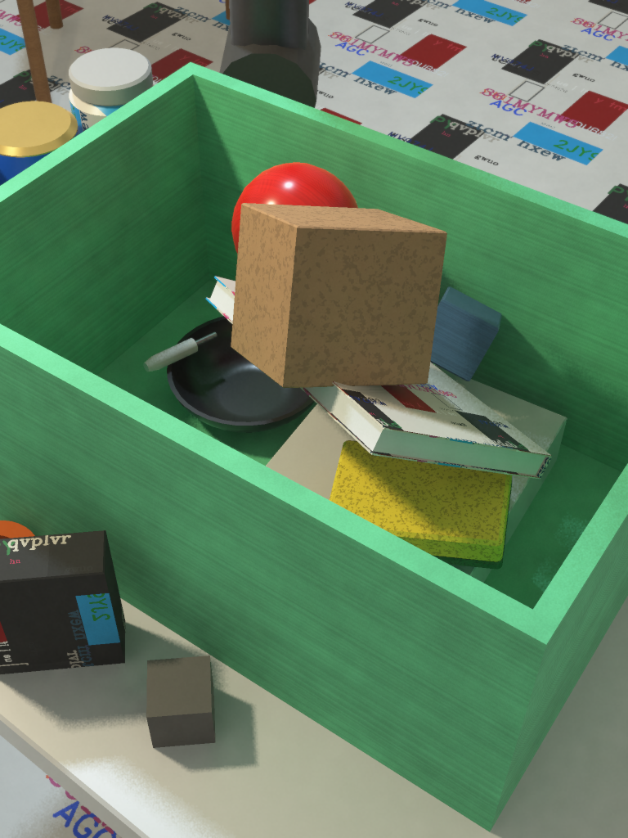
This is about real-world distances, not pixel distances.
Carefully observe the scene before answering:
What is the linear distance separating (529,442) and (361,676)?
0.503 ft

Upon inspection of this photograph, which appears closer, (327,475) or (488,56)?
(327,475)

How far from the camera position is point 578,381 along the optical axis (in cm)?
65.8

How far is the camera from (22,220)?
0.614 m

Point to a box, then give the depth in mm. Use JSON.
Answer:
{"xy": [336, 295], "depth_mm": 507}

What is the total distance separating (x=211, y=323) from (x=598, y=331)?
25.7 centimetres

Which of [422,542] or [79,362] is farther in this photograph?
[79,362]

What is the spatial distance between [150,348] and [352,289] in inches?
11.12

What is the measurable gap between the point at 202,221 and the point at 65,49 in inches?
66.91

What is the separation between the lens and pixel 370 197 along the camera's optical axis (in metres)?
0.665

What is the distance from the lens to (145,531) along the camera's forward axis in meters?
0.547

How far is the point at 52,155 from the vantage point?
0.625m

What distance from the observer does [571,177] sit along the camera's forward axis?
1973 mm

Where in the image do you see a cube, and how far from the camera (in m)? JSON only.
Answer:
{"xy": [181, 701], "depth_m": 0.540}

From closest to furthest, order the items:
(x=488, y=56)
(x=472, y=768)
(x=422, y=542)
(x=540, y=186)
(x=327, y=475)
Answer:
(x=472, y=768) → (x=422, y=542) → (x=327, y=475) → (x=540, y=186) → (x=488, y=56)

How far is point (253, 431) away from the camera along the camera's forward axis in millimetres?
680

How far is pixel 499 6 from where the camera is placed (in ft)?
7.966

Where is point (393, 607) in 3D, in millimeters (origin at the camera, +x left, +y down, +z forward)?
(-33, 78, 452)

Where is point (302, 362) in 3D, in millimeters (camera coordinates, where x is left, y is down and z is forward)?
(5, -26, 511)
